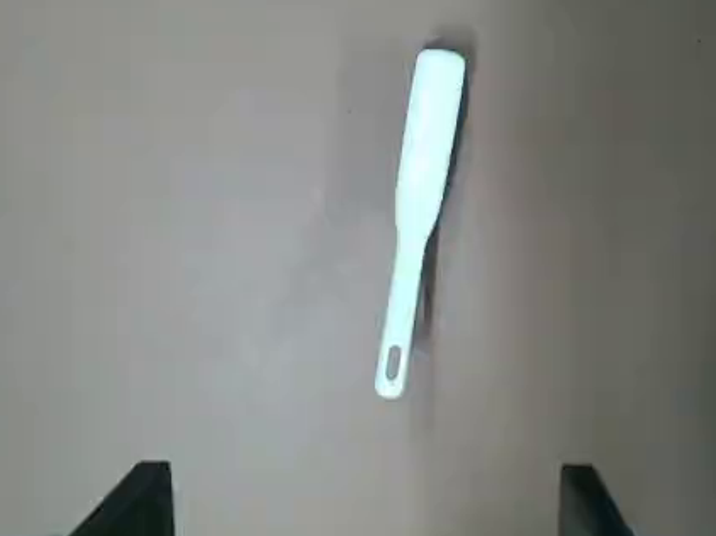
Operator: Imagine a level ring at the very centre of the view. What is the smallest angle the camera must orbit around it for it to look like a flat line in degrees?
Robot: 77°
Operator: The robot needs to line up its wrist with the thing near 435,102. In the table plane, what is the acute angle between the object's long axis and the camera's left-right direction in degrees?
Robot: 82°
